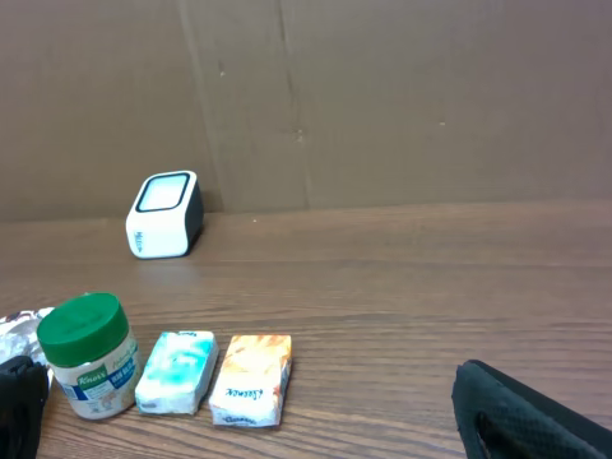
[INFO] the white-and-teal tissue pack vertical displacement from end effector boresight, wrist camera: down: 18 cm
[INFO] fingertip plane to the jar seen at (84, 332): 18 cm
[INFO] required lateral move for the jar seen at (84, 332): left
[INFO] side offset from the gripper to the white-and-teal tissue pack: left: 7 cm
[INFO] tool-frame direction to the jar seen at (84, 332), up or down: down
